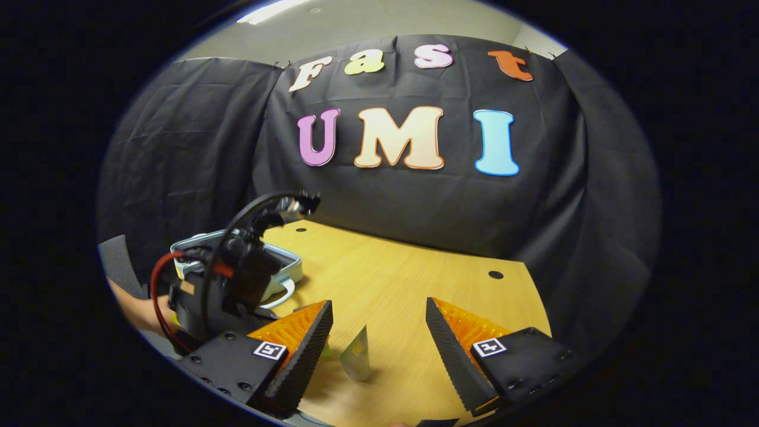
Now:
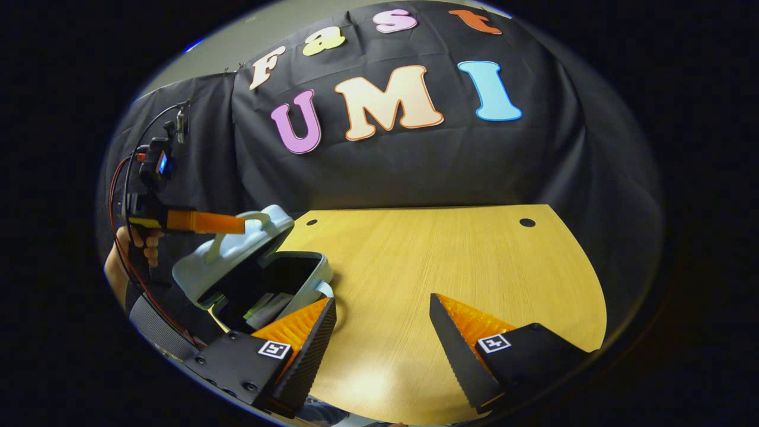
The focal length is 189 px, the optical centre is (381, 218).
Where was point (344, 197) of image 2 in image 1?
[337, 215]
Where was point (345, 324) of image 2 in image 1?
hidden
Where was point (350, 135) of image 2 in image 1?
[357, 161]
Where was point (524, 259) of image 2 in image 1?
[478, 306]
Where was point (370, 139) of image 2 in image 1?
[374, 169]
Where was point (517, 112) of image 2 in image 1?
[514, 169]
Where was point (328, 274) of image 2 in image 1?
[297, 274]
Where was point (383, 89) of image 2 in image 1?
[399, 124]
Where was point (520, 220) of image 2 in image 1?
[490, 272]
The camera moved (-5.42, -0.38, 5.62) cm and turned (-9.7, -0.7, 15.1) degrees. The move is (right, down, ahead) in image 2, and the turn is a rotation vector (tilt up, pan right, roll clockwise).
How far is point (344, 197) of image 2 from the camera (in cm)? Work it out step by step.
Same point in image 1: (337, 215)
Lens distortion: small
Without the rotation = (337, 215) rotated by (9.7, 0.7, -15.1) degrees = (335, 195)
Parallax in x = 335 - 344 = -9 px, too small to triangulate
Depth by eye ≈ 82.3 cm
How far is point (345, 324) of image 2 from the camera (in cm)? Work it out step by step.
Same point in image 1: hidden, so can't triangulate
Depth by eye ≈ 32.4 cm
